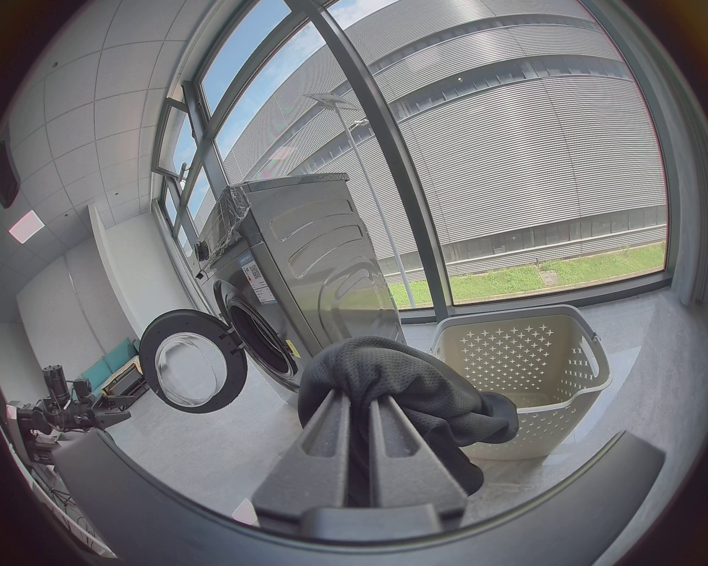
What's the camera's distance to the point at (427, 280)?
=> Estimated at 85.6 cm.
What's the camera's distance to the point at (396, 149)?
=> Estimated at 65.7 cm.
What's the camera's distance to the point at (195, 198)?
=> Estimated at 193.8 cm.
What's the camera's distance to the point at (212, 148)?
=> Estimated at 132.8 cm.
